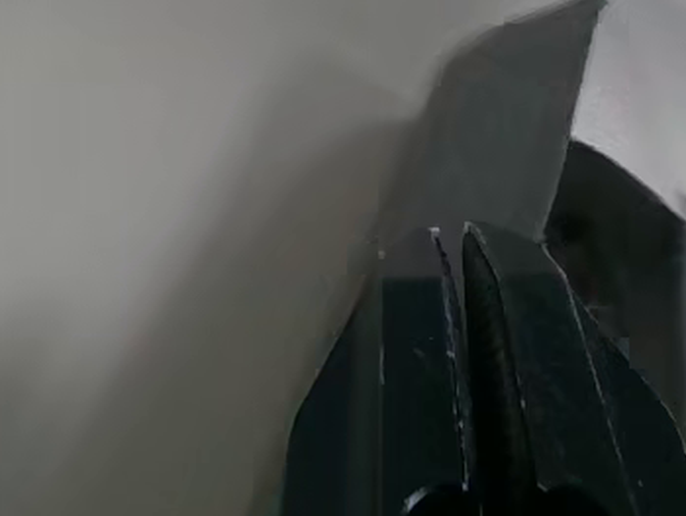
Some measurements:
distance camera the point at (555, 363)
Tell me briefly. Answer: The z-distance from the camera to the point at (555, 363) is 6.7 cm.
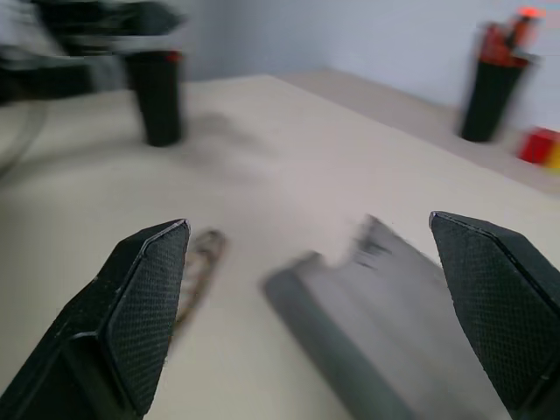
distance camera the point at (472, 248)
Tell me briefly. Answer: The z-distance from the camera to the point at (472, 248) is 7.9 cm.
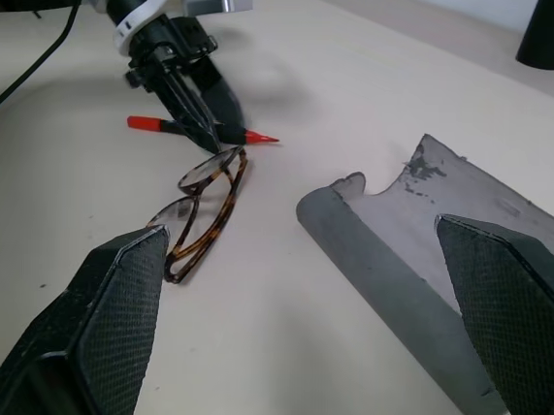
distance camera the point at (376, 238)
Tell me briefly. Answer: The z-distance from the camera to the point at (376, 238) is 22.4 cm.
